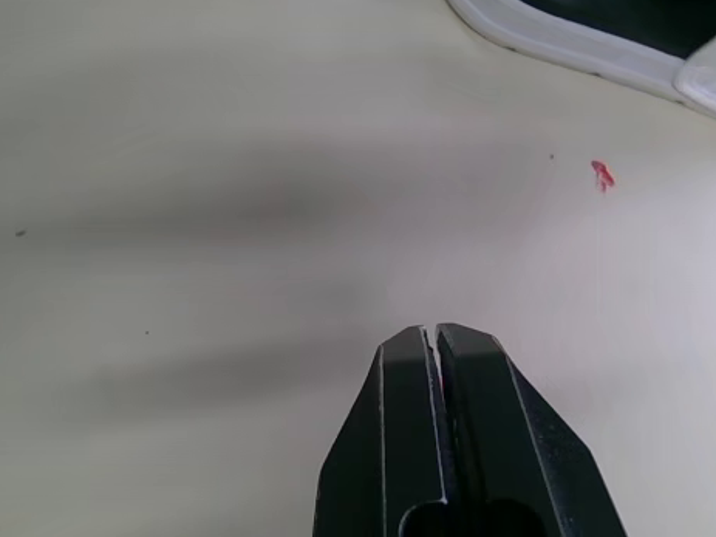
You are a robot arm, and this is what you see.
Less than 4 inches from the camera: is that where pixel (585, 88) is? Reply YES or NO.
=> NO
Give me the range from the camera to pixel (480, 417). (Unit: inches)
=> 2.7 inches
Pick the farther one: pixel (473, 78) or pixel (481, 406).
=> pixel (473, 78)
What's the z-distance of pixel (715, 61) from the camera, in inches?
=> 9.4 inches
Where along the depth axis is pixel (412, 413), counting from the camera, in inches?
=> 2.8 inches
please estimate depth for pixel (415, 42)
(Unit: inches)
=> 8.5 inches
